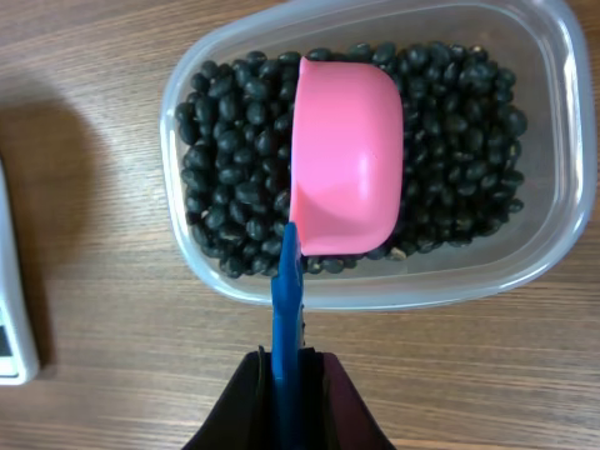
Of the spot at pixel (55,263) and the spot at pixel (438,278), the one with the larger depth is the spot at pixel (55,263).
Measured from the camera, the spot at pixel (116,418) is 11.2 inches away.
The Euclidean distance from the spot at pixel (116,418) to the spot at pixel (16,344) measures 3.4 inches.
Straight-line distance, the spot at pixel (55,263) to the spot at pixel (438,278): 10.4 inches.
The spot at pixel (16,344) has a depth from the camera of 11.0 inches.
The Euclidean distance from the spot at pixel (501,290) to the spot at pixel (106,349) measures 10.1 inches.
The spot at pixel (106,349) is at a depth of 11.1 inches.
Out of the spot at pixel (501,290) and the spot at pixel (251,199), closest to the camera is the spot at pixel (501,290).
